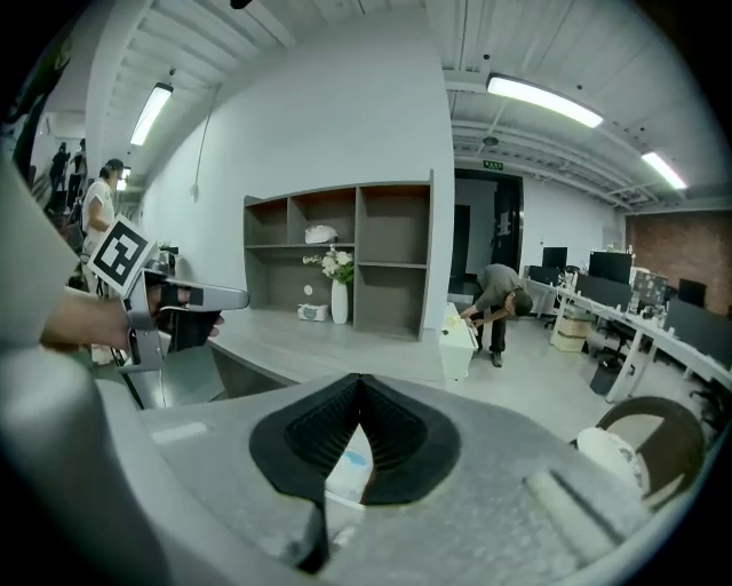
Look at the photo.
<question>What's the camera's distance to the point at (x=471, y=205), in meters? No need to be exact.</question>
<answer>3.1 m</answer>
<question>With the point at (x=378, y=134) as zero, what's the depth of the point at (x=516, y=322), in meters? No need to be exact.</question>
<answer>1.8 m</answer>
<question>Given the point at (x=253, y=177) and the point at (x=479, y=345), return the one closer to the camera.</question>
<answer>the point at (x=253, y=177)</answer>
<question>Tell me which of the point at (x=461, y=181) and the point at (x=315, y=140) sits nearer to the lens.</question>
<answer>the point at (x=315, y=140)</answer>
